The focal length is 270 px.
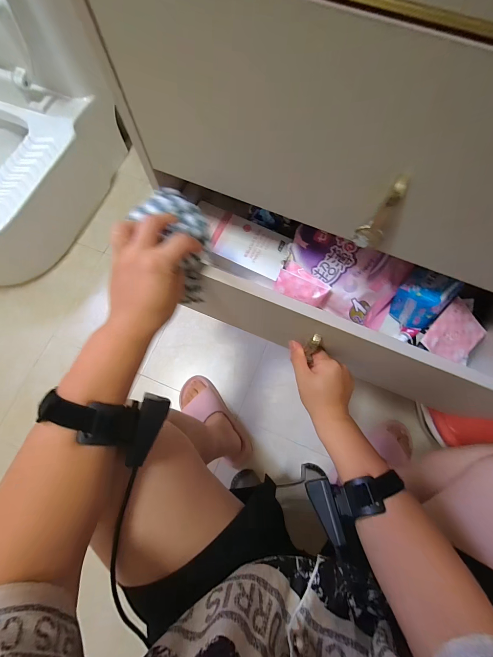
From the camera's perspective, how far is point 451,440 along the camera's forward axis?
58.9 cm

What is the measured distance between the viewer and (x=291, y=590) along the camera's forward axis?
292mm

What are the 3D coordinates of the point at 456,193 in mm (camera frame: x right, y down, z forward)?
(376, -241, 490)

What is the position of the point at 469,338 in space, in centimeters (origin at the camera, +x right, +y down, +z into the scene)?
(33.8, 1.5, 41.5)

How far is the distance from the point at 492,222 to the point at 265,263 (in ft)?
1.22

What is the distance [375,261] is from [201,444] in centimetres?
43.2

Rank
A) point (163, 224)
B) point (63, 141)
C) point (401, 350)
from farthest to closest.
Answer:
point (63, 141) > point (401, 350) > point (163, 224)

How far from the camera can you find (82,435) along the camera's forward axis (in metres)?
0.23

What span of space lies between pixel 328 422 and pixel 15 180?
3.024 ft

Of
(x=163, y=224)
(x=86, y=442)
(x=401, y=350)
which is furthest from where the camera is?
(x=401, y=350)

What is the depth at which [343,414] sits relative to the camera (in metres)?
0.36

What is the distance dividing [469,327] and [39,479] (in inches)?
21.59

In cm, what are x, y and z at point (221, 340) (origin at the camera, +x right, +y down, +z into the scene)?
(-7.3, 3.5, 80.6)

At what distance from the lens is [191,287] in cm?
33.4

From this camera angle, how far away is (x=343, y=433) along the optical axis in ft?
1.14

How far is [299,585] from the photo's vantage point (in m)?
0.30

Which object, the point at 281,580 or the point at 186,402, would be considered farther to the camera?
the point at 186,402

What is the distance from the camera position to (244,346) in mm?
803

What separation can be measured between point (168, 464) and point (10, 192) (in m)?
0.80

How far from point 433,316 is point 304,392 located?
0.22m

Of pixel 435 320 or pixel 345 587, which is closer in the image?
pixel 345 587

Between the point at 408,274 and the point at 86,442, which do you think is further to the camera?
the point at 408,274

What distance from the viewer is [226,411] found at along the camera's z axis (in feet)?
2.45
